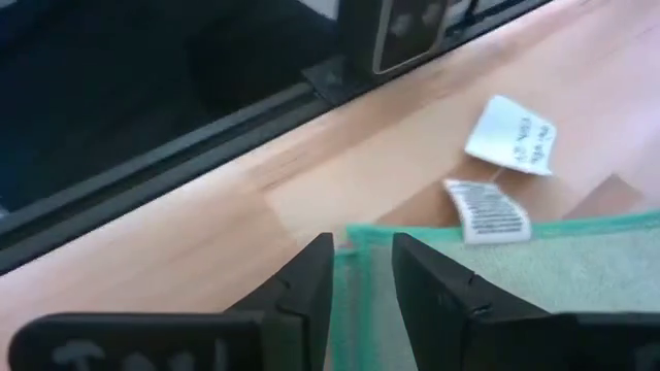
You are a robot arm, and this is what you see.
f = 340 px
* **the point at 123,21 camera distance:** 16.7 cm
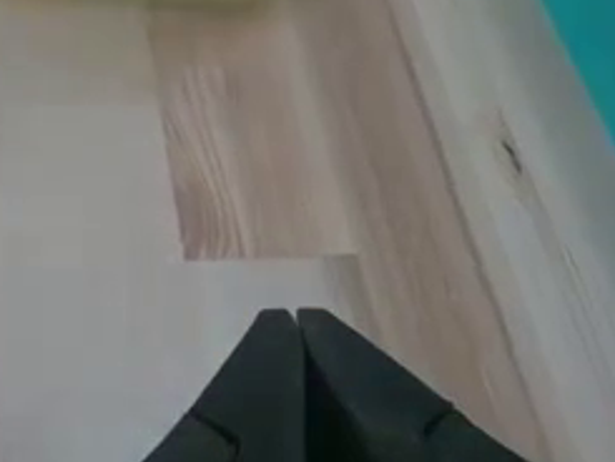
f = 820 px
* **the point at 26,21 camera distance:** 19.5 cm
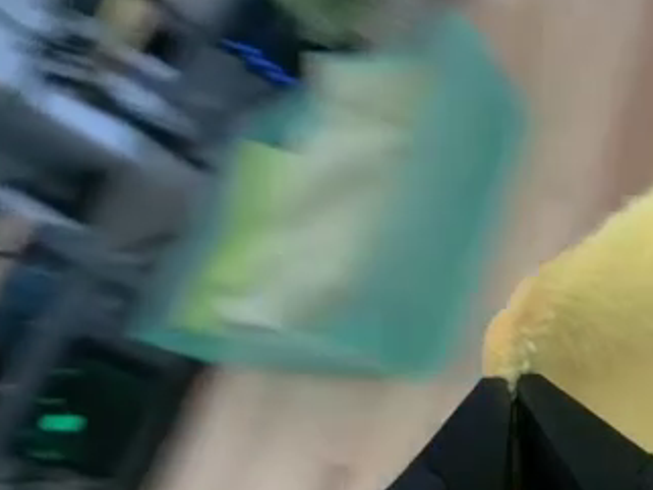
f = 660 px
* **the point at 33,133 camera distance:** 335.6 cm
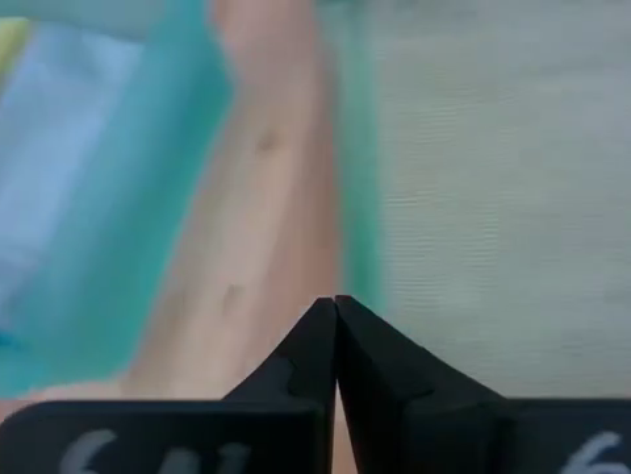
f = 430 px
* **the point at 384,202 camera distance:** 17.5 cm
